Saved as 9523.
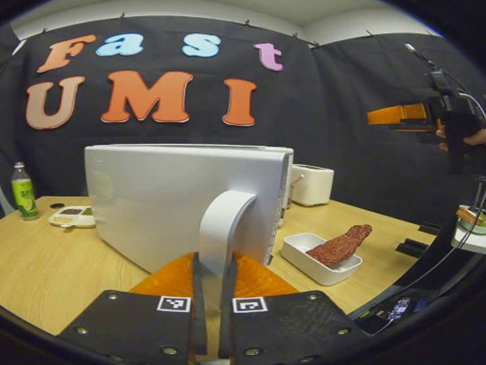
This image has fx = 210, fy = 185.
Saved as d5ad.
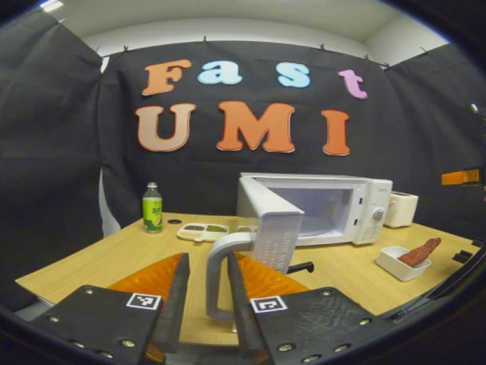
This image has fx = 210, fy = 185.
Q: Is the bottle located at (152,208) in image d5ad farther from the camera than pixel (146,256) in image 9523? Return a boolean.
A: true
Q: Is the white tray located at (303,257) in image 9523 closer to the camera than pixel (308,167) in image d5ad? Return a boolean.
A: true
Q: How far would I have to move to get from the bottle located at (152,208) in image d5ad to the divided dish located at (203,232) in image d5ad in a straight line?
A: about 192 mm
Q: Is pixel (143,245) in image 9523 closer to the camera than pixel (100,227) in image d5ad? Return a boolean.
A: true
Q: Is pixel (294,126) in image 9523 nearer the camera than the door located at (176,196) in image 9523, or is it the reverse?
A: the door located at (176,196) in image 9523
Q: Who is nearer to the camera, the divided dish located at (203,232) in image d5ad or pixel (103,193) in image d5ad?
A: the divided dish located at (203,232) in image d5ad
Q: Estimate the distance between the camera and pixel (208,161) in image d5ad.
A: about 948 mm
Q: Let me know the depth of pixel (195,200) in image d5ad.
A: about 970 mm
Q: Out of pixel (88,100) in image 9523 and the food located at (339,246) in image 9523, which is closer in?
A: the food located at (339,246) in image 9523
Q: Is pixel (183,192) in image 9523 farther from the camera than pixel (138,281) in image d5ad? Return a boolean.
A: true
